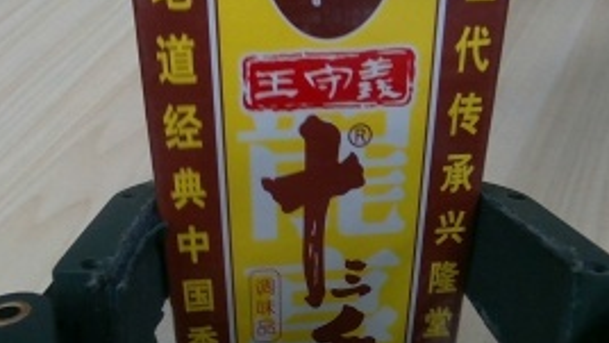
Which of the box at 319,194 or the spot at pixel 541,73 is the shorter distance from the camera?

The box at 319,194.

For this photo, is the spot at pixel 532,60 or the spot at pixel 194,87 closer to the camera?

The spot at pixel 194,87.

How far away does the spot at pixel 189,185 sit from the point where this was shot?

Approx. 3.1 inches.

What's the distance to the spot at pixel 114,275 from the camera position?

Approx. 2.5 inches.

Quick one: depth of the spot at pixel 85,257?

Approx. 2.6 inches.

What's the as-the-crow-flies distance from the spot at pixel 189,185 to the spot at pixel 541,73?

Approx. 6.3 inches.

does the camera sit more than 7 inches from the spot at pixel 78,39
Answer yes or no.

Yes.

